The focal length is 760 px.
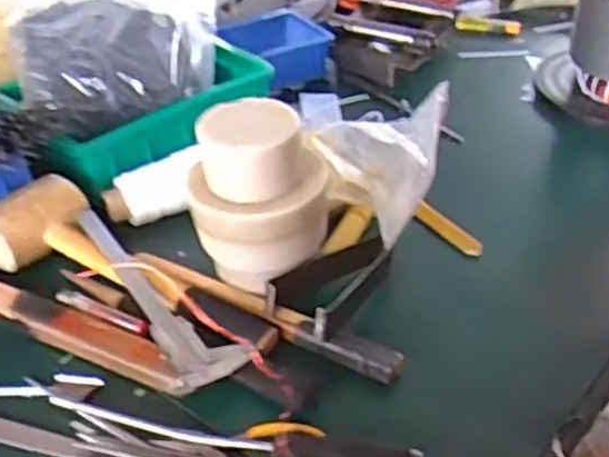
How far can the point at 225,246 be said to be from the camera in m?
0.622

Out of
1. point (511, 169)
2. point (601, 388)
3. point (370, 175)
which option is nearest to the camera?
point (601, 388)

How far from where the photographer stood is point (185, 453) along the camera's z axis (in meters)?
0.533

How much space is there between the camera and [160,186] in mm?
767

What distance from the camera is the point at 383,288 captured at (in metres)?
0.665

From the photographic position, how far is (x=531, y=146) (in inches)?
37.71

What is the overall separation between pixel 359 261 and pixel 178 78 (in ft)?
0.888

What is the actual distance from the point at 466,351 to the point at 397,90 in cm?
45.1

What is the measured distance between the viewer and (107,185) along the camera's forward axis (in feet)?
2.503

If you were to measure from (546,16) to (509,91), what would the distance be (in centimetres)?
24.3

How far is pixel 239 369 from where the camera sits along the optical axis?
57.3cm

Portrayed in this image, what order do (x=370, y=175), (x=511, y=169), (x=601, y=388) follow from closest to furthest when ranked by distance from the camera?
(x=601, y=388), (x=370, y=175), (x=511, y=169)

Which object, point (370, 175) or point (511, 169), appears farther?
point (511, 169)

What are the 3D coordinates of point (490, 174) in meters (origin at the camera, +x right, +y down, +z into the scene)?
(0.251, -0.071, 1.012)

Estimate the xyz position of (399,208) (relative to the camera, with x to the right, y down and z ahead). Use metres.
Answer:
(0.087, -0.016, 0.681)

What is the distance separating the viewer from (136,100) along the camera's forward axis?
77.7 cm

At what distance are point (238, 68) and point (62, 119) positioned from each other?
8.42 inches

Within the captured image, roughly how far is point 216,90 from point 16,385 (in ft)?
1.233

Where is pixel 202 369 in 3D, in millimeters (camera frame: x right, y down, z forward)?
(-74, 106, 568)

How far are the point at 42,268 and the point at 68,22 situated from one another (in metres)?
0.259

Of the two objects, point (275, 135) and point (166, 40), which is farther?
point (166, 40)

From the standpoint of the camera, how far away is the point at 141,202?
75.6cm
